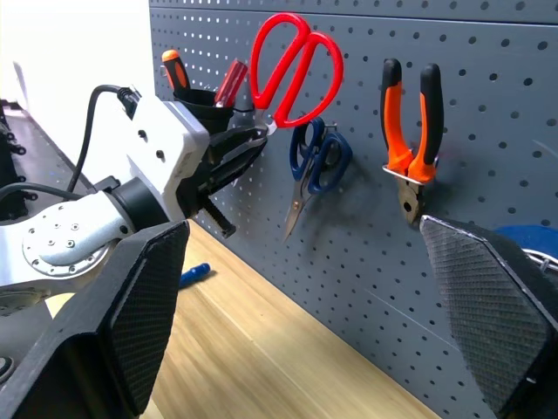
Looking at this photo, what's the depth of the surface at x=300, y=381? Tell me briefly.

40.3 cm from the camera.

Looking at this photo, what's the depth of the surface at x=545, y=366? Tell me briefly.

6.1 cm from the camera.

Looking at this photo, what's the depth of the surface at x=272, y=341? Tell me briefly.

45.2 cm from the camera.

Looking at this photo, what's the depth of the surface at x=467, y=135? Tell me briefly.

26.9 cm from the camera.

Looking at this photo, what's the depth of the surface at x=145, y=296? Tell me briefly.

7.2 cm from the camera.

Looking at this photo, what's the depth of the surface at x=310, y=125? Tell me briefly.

40.3 cm from the camera.

